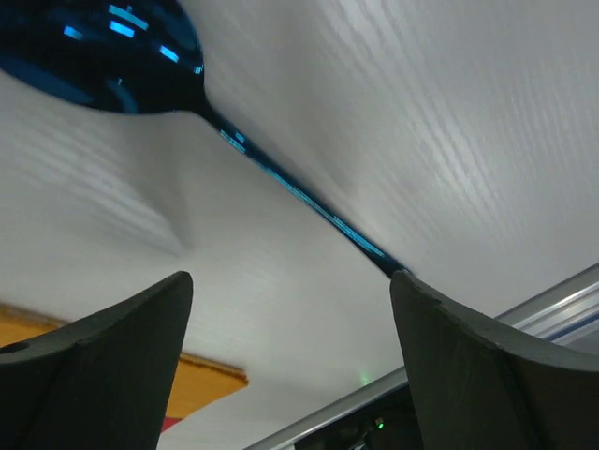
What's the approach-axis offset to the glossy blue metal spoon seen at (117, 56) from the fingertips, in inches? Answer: 0.6
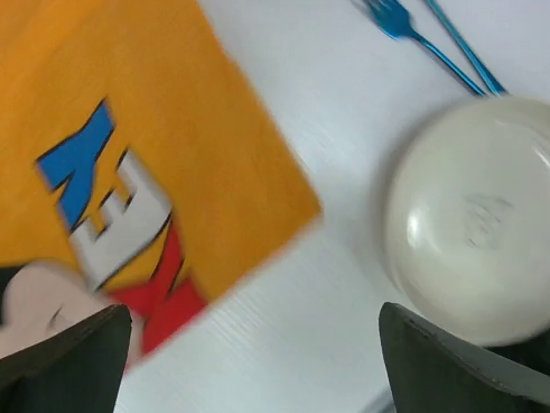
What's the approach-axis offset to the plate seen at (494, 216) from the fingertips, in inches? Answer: 7.2
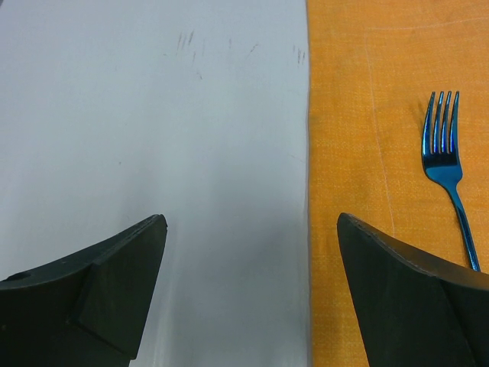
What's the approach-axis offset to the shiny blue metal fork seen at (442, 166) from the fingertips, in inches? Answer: 1.9
